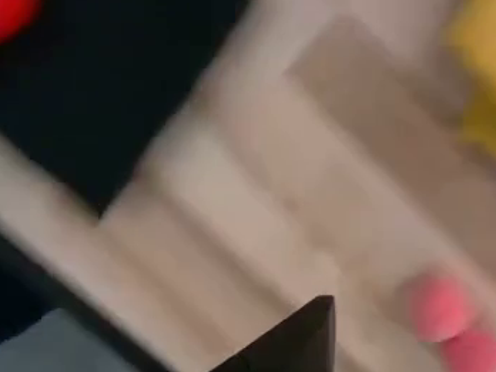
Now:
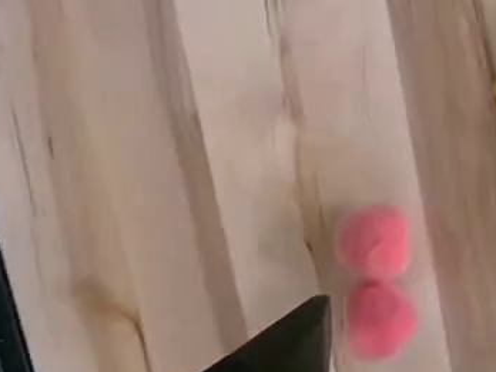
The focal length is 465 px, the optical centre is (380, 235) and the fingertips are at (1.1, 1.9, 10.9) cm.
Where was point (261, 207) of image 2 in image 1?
[347, 315]
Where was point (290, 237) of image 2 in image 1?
[379, 324]
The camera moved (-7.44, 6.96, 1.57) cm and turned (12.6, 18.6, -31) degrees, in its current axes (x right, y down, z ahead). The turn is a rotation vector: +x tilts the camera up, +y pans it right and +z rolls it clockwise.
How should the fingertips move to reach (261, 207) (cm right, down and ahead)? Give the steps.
Same point in image 1: (347, 315)
Lens distortion: small
With the camera's turn undone = (347, 315) rotated by (-12.6, -18.6, 31) degrees = (111, 357)
Shift in x = 111 - 261 = -150 px
Pixels from centre = 111 - 380 = -269 px
Depth = (focal length * move right - pixels from centre * move ahead) / shift = (465 * (-7.44) - (-269) * 1.57) / (-150) = (-3459.6 - (-422.33)) / (-150) = -3037.27 / (-150) = 20.2 cm
Right of the camera = (x - centre x) * depth / focal length = (261 - 380) * 20.2 / 465 = -5.2 cm
Down from the camera = (y - centre y) * depth / focal length = (207 - 235) * 20.2 / 465 = -1.2 cm
From the fingertips = (right, down, depth) - fingertips = (-5.2, -1.2, 20.2) - (1.1, 1.9, 10.9) = (-6.3, -3.1, 9.3) cm
If I closed now, would that point be between the fingertips? no
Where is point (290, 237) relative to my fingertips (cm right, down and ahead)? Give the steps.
Same point in image 1: (379, 324)
Lens distortion: small
With the camera's turn undone = (379, 324) rotated by (-12.6, -18.6, 31) degrees = (140, 384)
Shift in x = 140 - 290 = -150 px
Pixels from centre = 140 - 380 = -240 px
Depth = (focal length * move right - pixels from centre * move ahead) / shift = (465 * (-7.44) - (-240) * 1.57) / (-150) = (-3459.6 - (-376.8)) / (-150) = -3082.8 / (-150) = 20.6 cm
Right of the camera = (x - centre x) * depth / focal length = (290 - 380) * 20.6 / 465 = -4.0 cm
Down from the camera = (y - centre y) * depth / focal length = (237 - 235) * 20.6 / 465 = 0.1 cm
From the fingertips = (right, down, depth) - fingertips = (-4.0, 0.1, 20.6) - (1.1, 1.9, 10.9) = (-5.1, -1.8, 9.7) cm
If I closed now, would that point be between the fingertips? no
